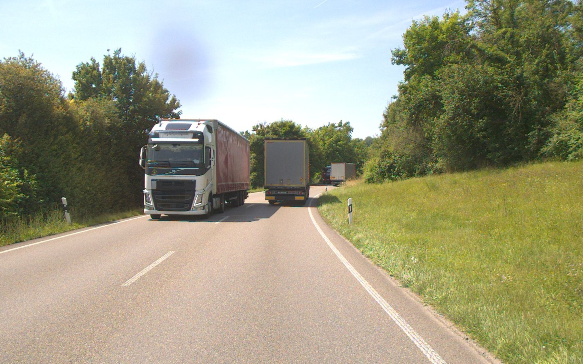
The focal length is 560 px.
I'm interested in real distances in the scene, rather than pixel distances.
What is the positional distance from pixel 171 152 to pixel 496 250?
16.2 meters

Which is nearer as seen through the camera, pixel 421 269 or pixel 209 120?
pixel 421 269

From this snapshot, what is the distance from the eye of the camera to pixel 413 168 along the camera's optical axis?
53552 mm

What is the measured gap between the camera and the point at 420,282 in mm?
8037

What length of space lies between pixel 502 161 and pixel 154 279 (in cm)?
3625

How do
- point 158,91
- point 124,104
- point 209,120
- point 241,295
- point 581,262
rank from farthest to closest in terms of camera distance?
point 158,91 → point 124,104 → point 209,120 → point 581,262 → point 241,295

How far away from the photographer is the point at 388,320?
627 cm

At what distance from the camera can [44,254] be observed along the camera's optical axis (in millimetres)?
11665

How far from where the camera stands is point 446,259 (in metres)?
10.4

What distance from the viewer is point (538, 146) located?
35086 mm

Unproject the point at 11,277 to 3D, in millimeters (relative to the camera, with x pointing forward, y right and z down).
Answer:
(8851, -4468, 1458)

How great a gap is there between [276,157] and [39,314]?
26829mm

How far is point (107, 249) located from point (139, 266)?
2.86 metres

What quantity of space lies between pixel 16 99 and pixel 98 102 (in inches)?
316

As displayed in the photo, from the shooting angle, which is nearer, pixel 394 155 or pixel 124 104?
pixel 124 104

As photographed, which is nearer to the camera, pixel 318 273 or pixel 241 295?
pixel 241 295

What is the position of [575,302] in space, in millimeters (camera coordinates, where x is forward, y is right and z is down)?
(6630, 3348, 1347)

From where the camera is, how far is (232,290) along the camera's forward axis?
787 cm

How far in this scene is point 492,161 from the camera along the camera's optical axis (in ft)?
143

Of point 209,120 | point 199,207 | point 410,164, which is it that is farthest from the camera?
point 410,164

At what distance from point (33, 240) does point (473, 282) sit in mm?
11329

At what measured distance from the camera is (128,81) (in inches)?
1262

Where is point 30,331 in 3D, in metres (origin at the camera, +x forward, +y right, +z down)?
(5.67, -2.67, 1.46)
